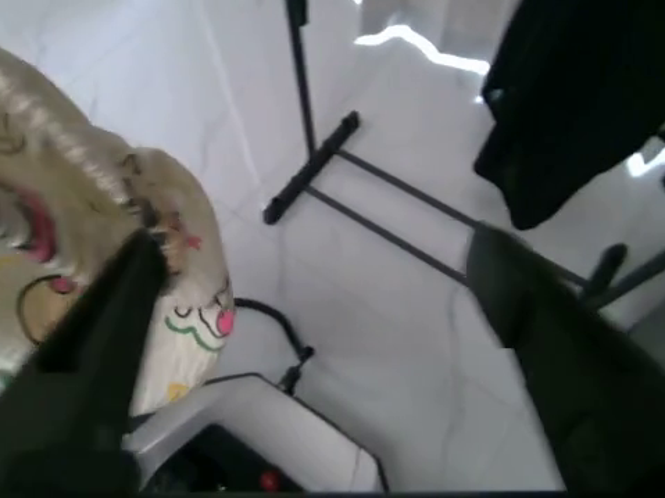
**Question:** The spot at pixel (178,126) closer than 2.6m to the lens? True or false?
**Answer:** True

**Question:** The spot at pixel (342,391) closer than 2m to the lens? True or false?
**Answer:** True

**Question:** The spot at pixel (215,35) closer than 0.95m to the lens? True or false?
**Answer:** False

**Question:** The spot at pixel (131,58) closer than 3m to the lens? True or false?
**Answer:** True

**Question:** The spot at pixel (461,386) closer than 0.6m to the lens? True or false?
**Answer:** False

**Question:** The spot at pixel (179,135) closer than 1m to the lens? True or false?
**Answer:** False

